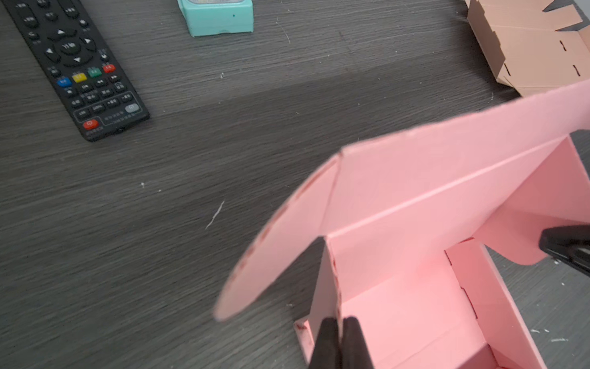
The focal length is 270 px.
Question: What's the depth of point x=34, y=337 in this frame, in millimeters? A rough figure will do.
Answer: Approximately 188 mm.

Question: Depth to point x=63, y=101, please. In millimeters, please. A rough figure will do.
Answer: That's 226 mm.

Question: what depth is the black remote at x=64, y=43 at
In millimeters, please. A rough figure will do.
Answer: Around 235 mm.

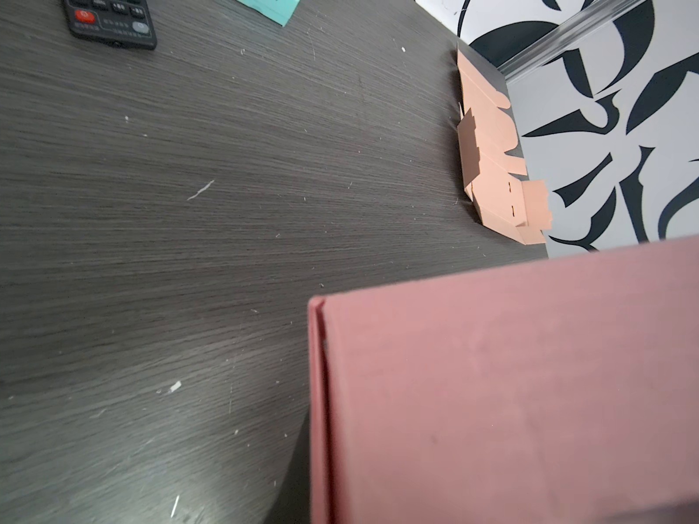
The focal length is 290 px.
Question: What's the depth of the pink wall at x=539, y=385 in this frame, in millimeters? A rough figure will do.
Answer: Approximately 54 mm.

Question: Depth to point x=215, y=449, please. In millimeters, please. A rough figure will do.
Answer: That's 175 mm.

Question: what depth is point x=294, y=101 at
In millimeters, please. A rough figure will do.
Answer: Around 260 mm.

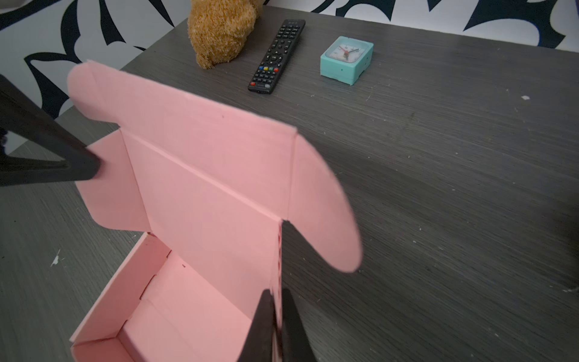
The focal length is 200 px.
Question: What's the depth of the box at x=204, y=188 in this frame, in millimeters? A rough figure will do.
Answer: Approximately 109 mm.

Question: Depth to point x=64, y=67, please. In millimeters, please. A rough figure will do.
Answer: That's 467 mm.

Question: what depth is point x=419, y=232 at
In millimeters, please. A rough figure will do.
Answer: Around 201 mm.

